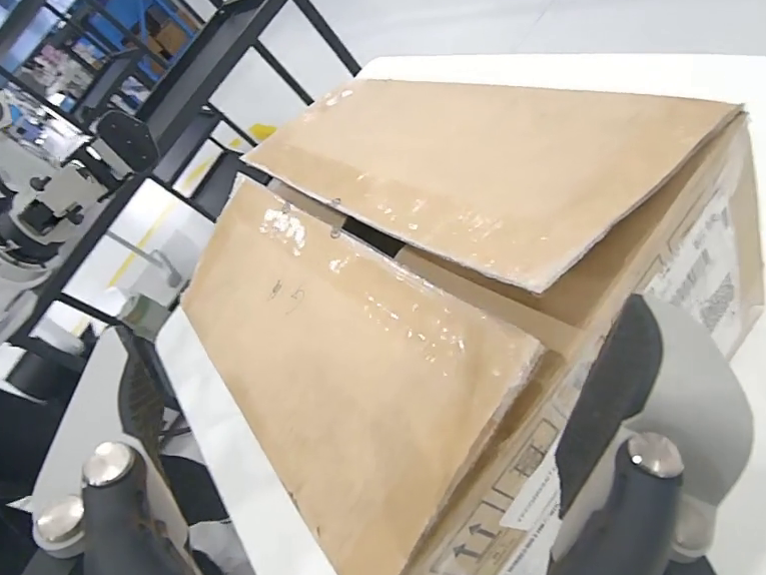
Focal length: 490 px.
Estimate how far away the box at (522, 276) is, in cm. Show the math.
Real span ≈ 26.6 cm
Edge pixels: (255, 436), (749, 142)
Span in pixels = sqrt((749 - 255)^2 + (436 - 142)^2) = 575 px
Depth = focal length * real span / span in pixels = 490 * 26.6 / 575 = 22.7 cm
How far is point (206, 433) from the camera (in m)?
0.545
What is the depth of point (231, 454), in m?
0.501
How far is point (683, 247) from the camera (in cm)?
19.9
